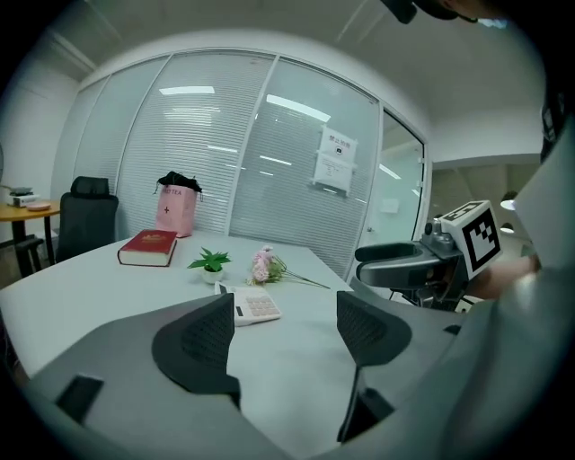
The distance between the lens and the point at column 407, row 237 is 59 in.
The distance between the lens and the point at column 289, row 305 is 14 in.
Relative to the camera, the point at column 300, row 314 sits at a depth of 13 in.
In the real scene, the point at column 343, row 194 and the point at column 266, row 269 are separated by 37 in, point to point.
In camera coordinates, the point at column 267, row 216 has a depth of 39 in.
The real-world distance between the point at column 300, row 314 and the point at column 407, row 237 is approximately 79 in.
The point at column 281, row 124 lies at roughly 35 in from the camera.
